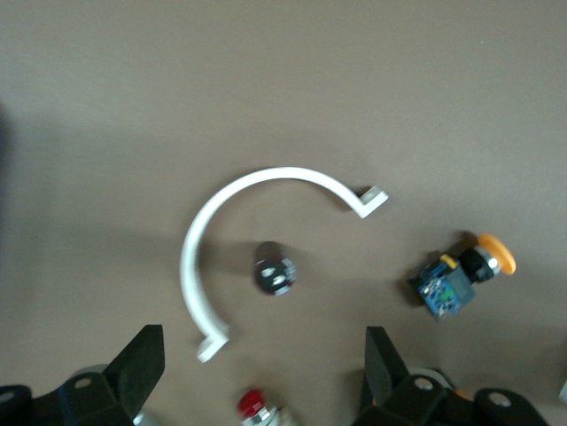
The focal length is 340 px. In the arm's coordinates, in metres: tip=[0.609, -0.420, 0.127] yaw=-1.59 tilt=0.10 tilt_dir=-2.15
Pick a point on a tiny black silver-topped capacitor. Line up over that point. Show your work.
Tiny black silver-topped capacitor: pixel (274, 267)
Going straight down, the gripper lands at: (262, 288)
Offset right in the image ≈ 0.009 m
Offset up in the image ≈ 0.014 m
Image right, in the arm's axes = (cos(yaw), sin(yaw)) = (cos(-1.59), sin(-1.59)) = (-0.019, -1.000)
Image up, in the arm's axes = (-sin(yaw), cos(yaw)) = (1.000, -0.019)
Move = offset right * image right + offset up * image up = 0.009 * (-0.019, -1.000) + 0.014 * (1.000, -0.019) = (0.014, -0.009) m
Goal = tip + move = (0.609, -0.420) + (0.014, -0.009) = (0.623, -0.429) m
Distance to move = sqrt(0.014^2 + (-0.009)^2) = 0.017 m
Lined up before the move (within 0.02 m)? 0.017 < 0.02, so yes
